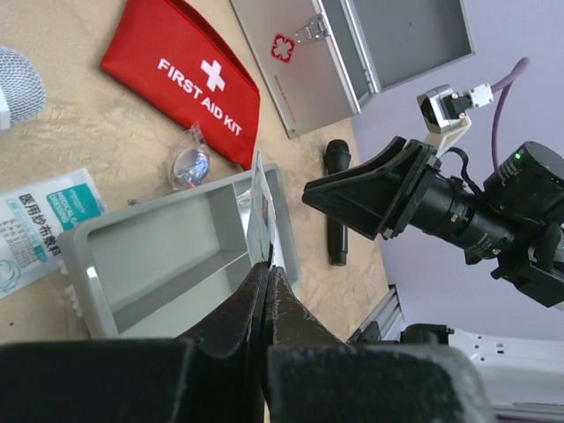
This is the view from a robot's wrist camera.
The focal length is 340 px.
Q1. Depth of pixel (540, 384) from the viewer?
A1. 45.7 centimetres

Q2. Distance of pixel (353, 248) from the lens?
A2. 68.8 centimetres

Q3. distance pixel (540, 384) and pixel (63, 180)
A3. 60.0 centimetres

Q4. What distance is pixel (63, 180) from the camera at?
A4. 23.8 centimetres

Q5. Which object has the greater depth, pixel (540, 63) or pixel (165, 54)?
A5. Pixel (540, 63)

